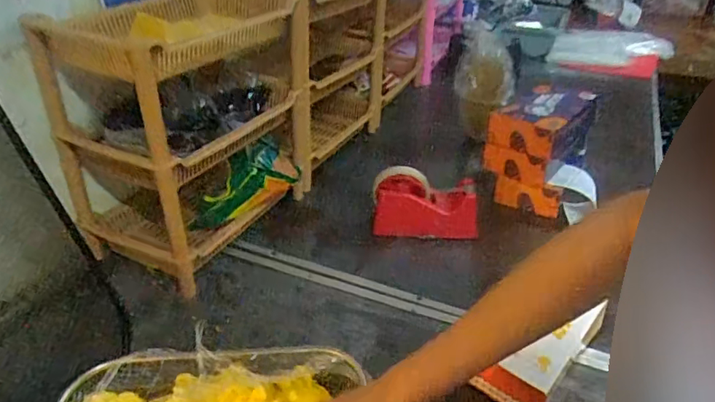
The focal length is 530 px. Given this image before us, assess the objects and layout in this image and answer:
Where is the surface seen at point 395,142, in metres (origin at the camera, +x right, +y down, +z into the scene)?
(0.083, -0.127, 1.129)

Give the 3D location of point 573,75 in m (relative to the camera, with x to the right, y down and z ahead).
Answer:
(0.603, -0.350, 1.424)

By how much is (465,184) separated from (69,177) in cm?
54.4

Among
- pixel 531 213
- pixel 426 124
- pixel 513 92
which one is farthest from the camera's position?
pixel 426 124

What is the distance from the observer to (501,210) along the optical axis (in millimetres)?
898

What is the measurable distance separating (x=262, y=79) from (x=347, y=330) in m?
0.403

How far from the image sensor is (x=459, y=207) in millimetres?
805

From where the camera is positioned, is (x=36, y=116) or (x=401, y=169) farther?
(x=401, y=169)

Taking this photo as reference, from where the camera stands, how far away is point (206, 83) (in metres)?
0.782

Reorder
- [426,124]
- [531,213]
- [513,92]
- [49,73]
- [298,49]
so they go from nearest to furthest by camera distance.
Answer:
[49,73]
[298,49]
[531,213]
[513,92]
[426,124]

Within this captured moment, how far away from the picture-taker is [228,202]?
2.643 feet

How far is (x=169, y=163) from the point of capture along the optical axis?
2.020 ft

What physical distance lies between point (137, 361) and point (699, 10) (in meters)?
2.131

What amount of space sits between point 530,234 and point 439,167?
300mm

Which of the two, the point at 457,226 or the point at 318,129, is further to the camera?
the point at 318,129

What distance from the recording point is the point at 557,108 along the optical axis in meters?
0.846

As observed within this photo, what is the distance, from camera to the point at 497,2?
1.604 metres

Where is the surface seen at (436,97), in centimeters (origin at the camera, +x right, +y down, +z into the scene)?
(19.3, -25.2, 126.5)

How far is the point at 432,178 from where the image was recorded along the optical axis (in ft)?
3.652

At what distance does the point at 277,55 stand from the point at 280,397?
47.7cm

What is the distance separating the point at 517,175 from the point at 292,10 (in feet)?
1.442

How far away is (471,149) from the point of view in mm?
1092
